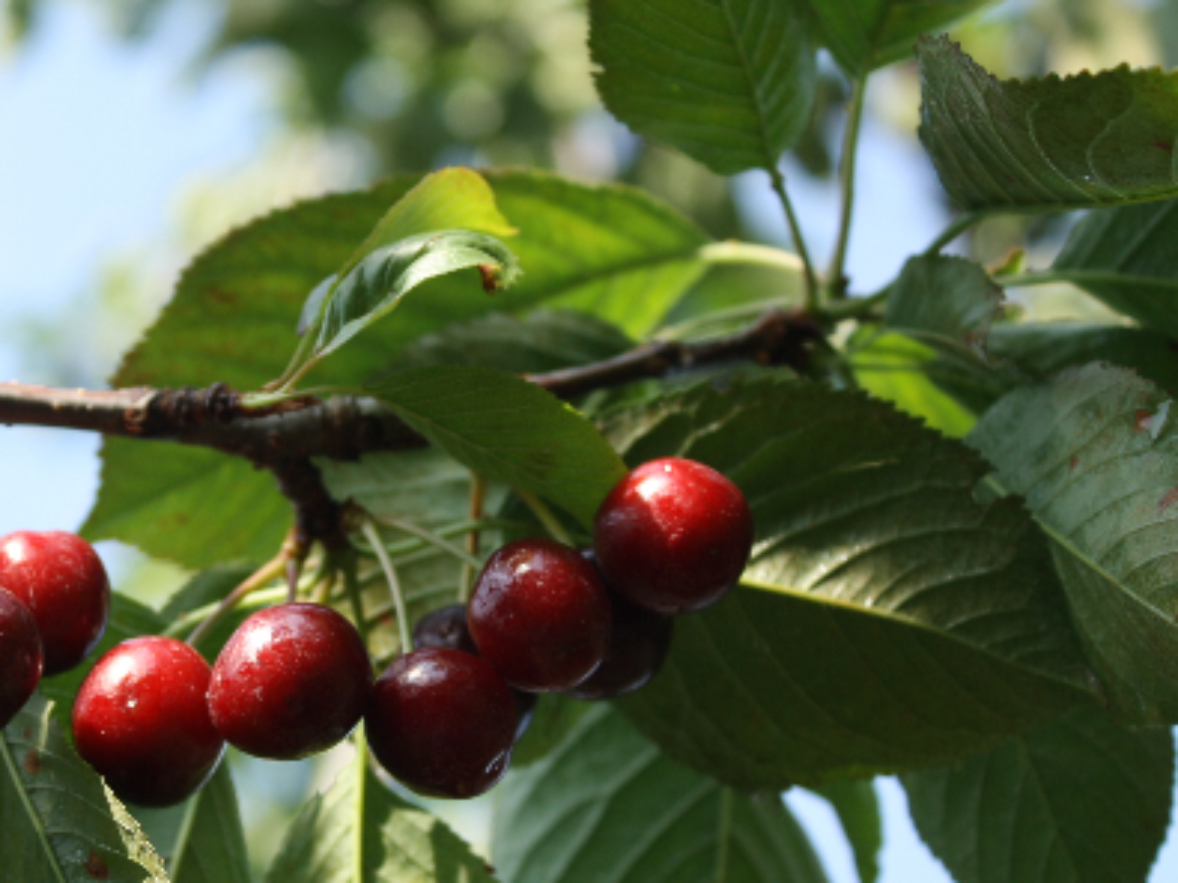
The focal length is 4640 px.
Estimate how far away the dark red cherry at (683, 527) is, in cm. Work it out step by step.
Endpoints: (593, 536), (754, 536)
Actual size ≈ 2.4 cm
Size in the image = 754 - 593 = 161 px
Depth = focal length · actual size / size in the image = 4640 · 2.4 / 161 = 69.2 cm
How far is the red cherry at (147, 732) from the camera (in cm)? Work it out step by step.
Endpoints: (147, 636), (147, 808)
Actual size ≈ 2.5 cm
Size in the image = 808 - 636 = 172 px
Depth = focal length · actual size / size in the image = 4640 · 2.5 / 172 = 67.4 cm
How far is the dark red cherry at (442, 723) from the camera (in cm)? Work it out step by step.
Endpoints: (364, 720), (519, 720)
Actual size ≈ 2.3 cm
Size in the image = 519 - 364 = 155 px
Depth = focal length · actual size / size in the image = 4640 · 2.3 / 155 = 68.9 cm
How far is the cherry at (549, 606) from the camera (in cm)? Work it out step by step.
Endpoints: (539, 537), (539, 693)
Actual size ≈ 2.3 cm
Size in the image = 693 - 537 = 156 px
Depth = focal length · actual size / size in the image = 4640 · 2.3 / 156 = 68.4 cm
